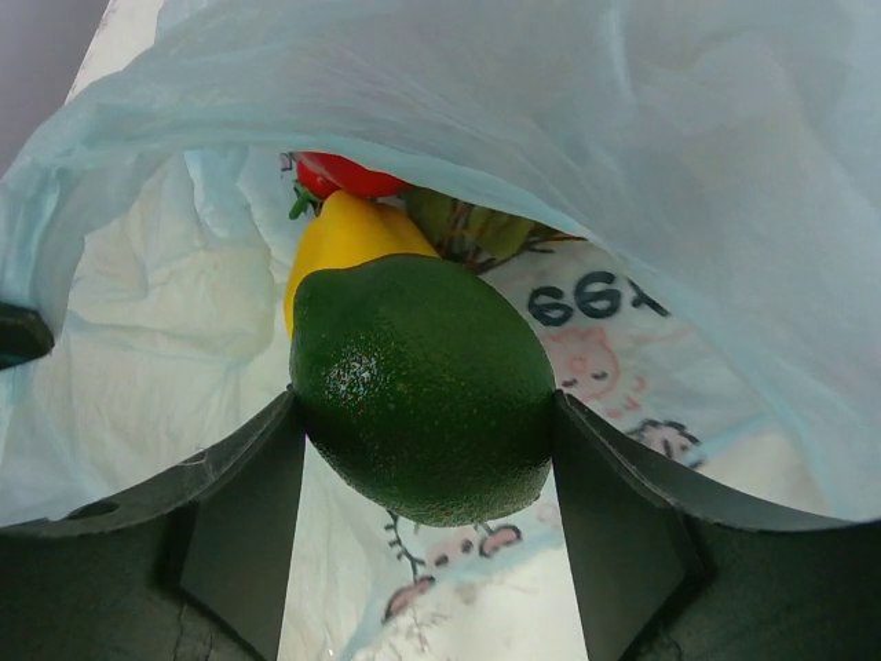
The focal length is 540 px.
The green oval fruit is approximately 65 mm in width.
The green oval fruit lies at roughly 121 mm from the camera.
